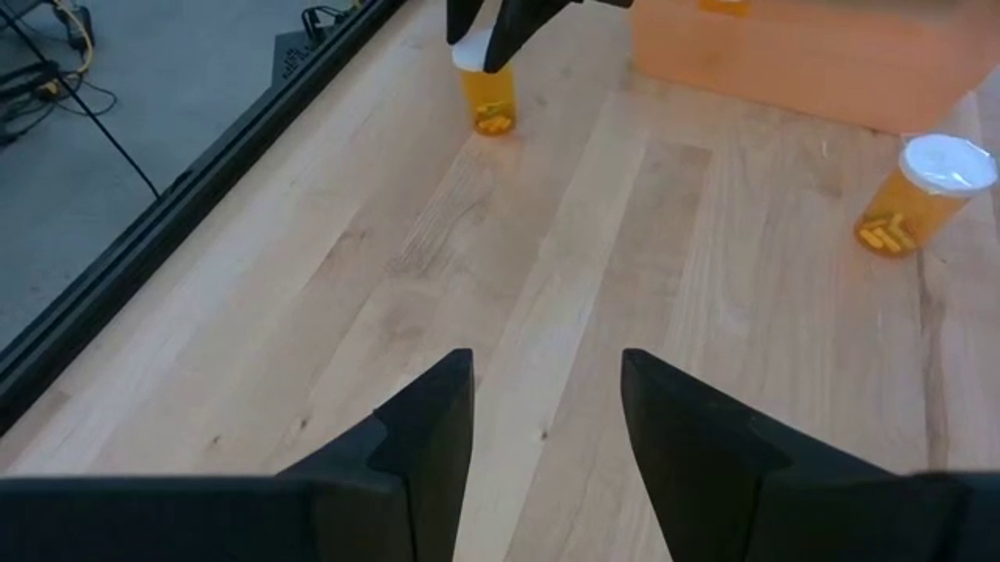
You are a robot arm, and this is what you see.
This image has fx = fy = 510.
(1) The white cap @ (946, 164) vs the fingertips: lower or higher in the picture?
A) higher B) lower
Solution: A
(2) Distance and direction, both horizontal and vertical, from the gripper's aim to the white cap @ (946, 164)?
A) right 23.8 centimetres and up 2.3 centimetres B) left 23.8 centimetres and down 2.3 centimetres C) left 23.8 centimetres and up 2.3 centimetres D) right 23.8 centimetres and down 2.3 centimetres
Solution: A
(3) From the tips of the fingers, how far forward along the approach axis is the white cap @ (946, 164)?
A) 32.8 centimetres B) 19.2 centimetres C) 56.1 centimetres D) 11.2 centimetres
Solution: B
